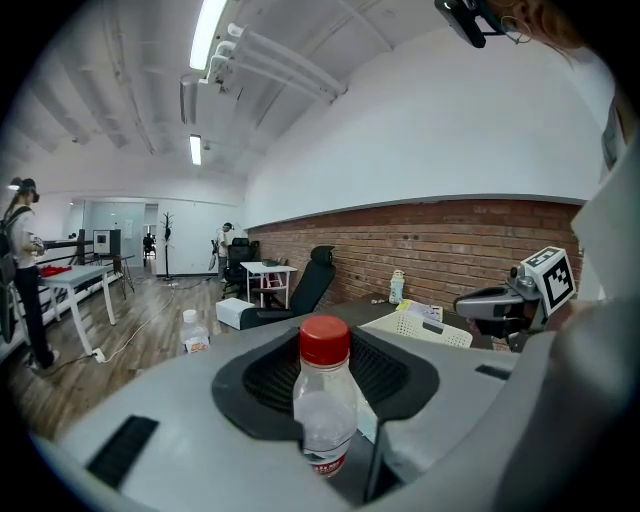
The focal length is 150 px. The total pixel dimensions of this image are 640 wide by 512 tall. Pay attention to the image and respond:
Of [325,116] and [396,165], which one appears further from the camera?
[325,116]

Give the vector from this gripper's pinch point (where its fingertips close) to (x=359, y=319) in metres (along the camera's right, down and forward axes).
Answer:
(0.183, 0.269, 0.597)

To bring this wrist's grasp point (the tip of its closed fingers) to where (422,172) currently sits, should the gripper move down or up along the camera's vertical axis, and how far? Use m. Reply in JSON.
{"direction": "up", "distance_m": 0.552}

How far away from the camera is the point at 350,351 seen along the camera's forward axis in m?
0.092

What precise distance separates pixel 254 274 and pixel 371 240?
198.8cm

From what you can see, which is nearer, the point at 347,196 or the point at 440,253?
the point at 440,253

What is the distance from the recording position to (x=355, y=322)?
0.675m

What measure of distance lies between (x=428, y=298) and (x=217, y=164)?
17.442ft

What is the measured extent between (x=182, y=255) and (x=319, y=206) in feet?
13.663

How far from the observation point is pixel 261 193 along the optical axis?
9.743 feet

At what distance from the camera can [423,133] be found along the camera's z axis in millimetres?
700

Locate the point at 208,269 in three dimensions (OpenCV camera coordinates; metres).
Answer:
(-3.215, 0.419, 3.736)

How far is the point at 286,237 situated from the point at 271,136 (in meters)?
2.095

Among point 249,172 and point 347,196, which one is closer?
point 347,196

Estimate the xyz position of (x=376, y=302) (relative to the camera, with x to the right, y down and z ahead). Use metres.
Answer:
(0.359, 0.310, 0.926)

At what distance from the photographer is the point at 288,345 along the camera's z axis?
80 mm

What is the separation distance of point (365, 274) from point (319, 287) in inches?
15.67

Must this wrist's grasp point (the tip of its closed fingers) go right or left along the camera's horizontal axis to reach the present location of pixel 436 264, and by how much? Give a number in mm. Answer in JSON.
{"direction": "right", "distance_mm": 715}

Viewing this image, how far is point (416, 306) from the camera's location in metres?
0.827

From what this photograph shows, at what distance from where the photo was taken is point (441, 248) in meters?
0.792

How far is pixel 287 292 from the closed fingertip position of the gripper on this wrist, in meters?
1.988

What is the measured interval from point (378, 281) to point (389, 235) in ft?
1.198

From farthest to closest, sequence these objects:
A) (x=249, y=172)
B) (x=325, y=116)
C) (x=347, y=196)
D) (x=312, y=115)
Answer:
(x=249, y=172)
(x=312, y=115)
(x=325, y=116)
(x=347, y=196)

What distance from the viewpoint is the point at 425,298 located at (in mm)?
857

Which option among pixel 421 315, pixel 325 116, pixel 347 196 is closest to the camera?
pixel 421 315

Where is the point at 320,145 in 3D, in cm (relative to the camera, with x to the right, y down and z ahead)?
(-0.7, -123.3, 148.7)

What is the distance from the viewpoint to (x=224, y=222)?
395.7 centimetres
